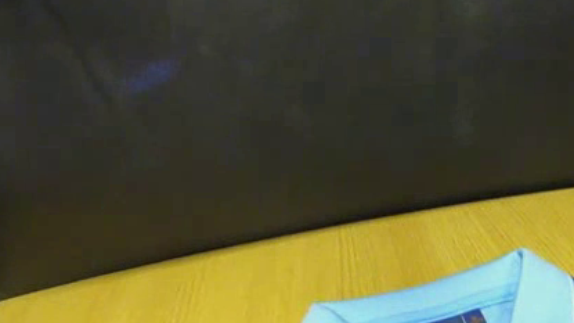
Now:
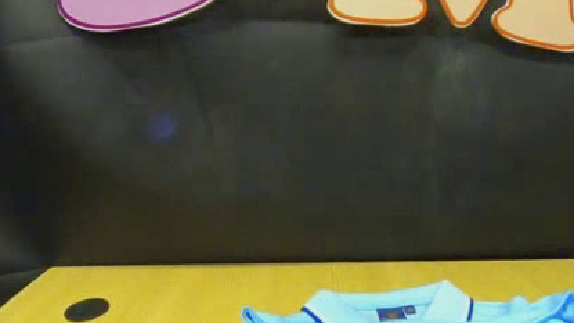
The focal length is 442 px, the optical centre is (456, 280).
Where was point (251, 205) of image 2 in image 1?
[191, 169]
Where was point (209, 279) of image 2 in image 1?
[160, 294]
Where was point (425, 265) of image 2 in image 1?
[484, 208]
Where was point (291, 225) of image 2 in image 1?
[260, 185]
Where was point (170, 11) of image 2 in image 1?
out of view
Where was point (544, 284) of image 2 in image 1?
out of view
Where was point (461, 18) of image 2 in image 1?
out of view
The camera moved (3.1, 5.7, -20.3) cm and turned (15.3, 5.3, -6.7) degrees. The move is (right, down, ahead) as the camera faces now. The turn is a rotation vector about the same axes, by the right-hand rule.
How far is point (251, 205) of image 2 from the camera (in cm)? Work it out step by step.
Match in image 1: (191, 169)
Lens distortion: too large to triangulate
Depth by eye ~ 47.5 cm
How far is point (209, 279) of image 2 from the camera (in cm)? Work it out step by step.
Match in image 1: (160, 294)
Lens distortion: too large to triangulate
Depth by eye ~ 45.7 cm
